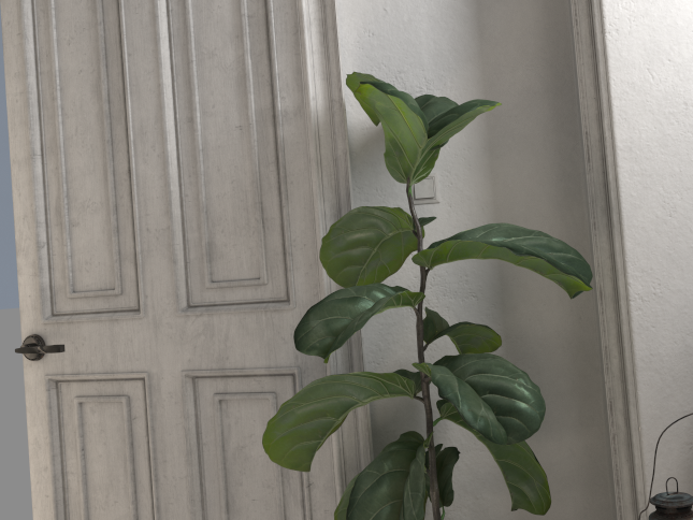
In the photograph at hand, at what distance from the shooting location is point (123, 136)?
9.26 ft

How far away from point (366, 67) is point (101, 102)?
2.79ft

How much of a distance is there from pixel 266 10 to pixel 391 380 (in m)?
1.10

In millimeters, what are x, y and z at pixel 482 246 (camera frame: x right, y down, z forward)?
(296, -29, 2055)

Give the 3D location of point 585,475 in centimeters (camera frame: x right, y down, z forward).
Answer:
(63, 56, 249)

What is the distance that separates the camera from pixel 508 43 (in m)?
2.49

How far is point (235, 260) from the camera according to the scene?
2.67 meters

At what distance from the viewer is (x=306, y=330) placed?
2.01 meters

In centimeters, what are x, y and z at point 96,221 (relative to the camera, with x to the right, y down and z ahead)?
(-74, -11, 288)

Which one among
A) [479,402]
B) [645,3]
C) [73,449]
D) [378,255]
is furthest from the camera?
[73,449]

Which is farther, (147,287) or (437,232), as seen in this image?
(147,287)

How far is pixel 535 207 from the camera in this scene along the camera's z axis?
98.2 inches

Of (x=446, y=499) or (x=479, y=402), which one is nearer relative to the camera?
(x=479, y=402)

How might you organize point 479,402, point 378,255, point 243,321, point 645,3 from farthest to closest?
1. point 243,321
2. point 378,255
3. point 645,3
4. point 479,402

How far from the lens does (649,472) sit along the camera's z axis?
2125 mm

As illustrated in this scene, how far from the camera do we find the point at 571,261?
6.80 feet

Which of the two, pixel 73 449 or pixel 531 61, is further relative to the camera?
pixel 73 449

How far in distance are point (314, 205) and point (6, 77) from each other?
3.75 ft

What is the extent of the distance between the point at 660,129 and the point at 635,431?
2.25 feet

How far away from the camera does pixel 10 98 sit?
9.76 ft

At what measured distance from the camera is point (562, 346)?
249 centimetres

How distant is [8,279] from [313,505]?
42949mm

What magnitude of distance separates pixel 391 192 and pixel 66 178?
105 centimetres
